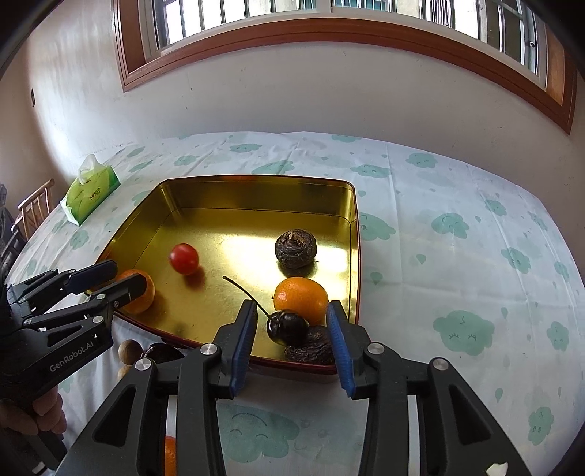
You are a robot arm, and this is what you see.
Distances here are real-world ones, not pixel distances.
The point at (329, 286) and the point at (247, 406) sit about 0.119 m from each other.
The point at (207, 369) and the point at (434, 157) sit about 0.477 m from each other.
The point at (174, 88) and the point at (128, 142) sit about 0.427 m from each other.
The offset in depth of the point at (329, 286) relative to the point at (207, 369) is 0.124 m.
Looking at the point at (434, 157) and the point at (247, 406), the camera sits closer to the point at (247, 406).
The depth of the point at (290, 304) is 0.154 m.
Judging by eye, the point at (174, 88) is 0.524 m from the camera.
